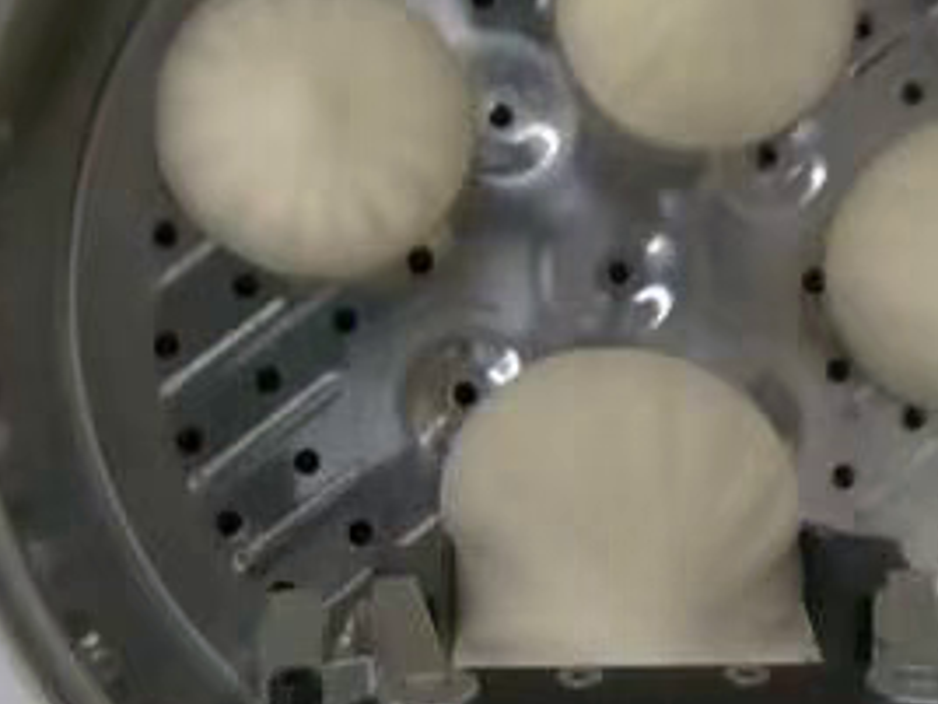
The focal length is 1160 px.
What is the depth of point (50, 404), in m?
0.269
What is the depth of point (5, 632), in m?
0.218
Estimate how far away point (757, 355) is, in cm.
30.2
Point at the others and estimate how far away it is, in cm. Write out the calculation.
Position in the image: (313, 120)
Edge pixels: (162, 63), (464, 184)
Apparent size = sqrt((464 - 162)**2 + (184 - 63)**2) = 325 px
True size ~ 7.3 cm
Distance from the camera = focal length * true size / apparent size = 1160 * 7.3 / 325 = 26.1 cm
